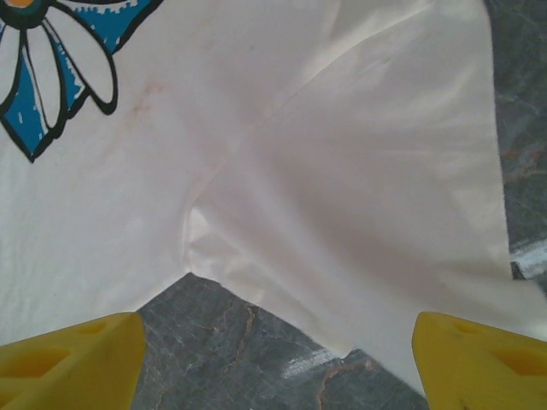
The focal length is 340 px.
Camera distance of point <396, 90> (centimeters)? approx. 17.0 cm
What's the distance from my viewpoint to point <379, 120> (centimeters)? approx. 17.5 cm
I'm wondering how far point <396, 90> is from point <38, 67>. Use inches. approx. 10.3 in
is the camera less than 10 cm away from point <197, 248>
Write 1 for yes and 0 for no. 0
